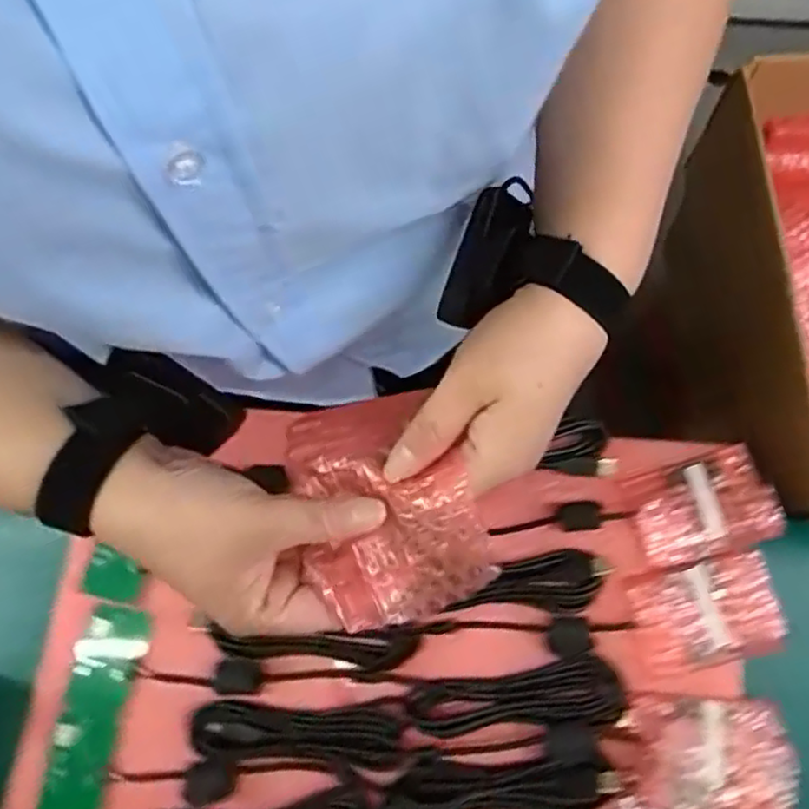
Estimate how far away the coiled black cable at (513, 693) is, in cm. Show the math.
Edge pixels: (404, 709), (622, 688)
Real span: about 15.4 cm
Span in the image = sqrt((622 - 404)^2 + (709 - 688)^2) = 219 px
Focal length: about 680 px
Depth = focal length * real span / span in the image = 680 * 15.4 / 219 = 47.8 cm
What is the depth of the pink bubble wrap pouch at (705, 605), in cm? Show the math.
Edge pixels: (634, 633), (777, 597)
Real span: about 10.5 cm
Span in the image = sqrt((777 - 634)^2 + (633 - 597)^2) = 147 px
Depth = focal length * real span / span in the image = 680 * 10.5 / 147 = 48.6 cm
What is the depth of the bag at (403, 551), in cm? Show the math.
Edge pixels: (359, 403), (411, 621)
Real span: about 10.6 cm
Span in the image = sqrt((411 - 359)^2 + (621 - 403)^2) = 224 px
Depth = focal length * real span / span in the image = 680 * 10.6 / 224 = 32.2 cm
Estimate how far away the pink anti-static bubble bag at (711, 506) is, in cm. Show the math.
Edge pixels: (635, 531), (772, 488)
Real span: about 10.7 cm
Span in the image = sqrt((772 - 635)^2 + (531 - 488)^2) = 144 px
Depth = focal length * real span / span in the image = 680 * 10.7 / 144 = 50.5 cm
